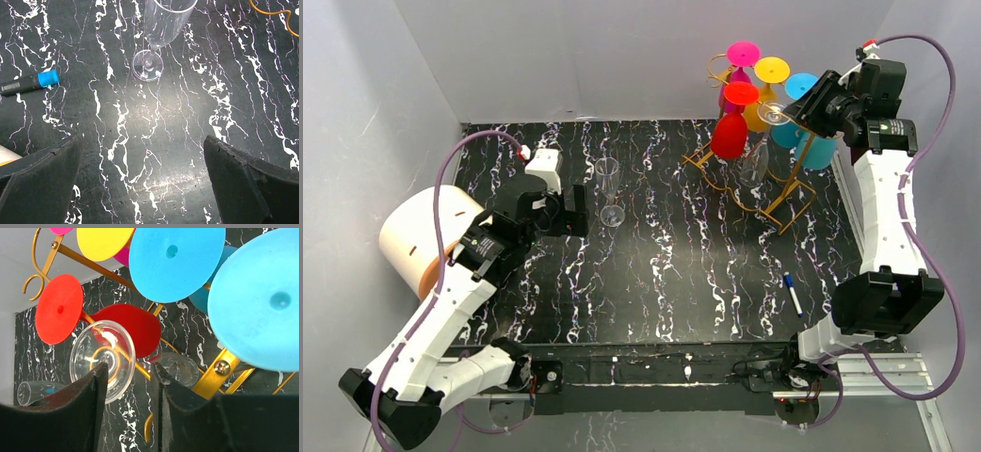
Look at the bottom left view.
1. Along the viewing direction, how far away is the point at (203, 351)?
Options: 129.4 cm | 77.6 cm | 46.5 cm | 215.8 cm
46.5 cm
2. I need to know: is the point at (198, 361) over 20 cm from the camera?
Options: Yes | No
Yes
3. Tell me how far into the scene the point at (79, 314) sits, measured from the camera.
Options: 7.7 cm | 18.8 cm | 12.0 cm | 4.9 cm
18.8 cm
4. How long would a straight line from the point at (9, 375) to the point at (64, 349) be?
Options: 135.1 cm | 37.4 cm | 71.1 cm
37.4 cm
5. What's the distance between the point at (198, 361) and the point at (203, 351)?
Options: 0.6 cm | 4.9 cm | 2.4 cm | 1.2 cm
2.4 cm
